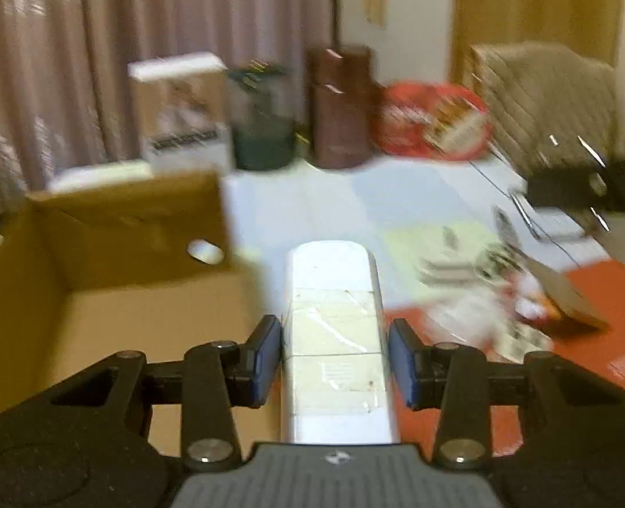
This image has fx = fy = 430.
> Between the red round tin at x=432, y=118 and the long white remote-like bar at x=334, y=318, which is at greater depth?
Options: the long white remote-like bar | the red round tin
the red round tin
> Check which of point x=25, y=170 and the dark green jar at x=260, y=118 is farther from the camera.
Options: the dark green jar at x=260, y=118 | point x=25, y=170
point x=25, y=170
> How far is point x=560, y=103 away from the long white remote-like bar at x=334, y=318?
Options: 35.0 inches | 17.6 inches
35.0 inches
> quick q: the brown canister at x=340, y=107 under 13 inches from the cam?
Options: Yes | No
No
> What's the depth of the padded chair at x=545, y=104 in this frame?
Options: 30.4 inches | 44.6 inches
30.4 inches
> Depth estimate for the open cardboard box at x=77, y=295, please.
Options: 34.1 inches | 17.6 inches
17.6 inches
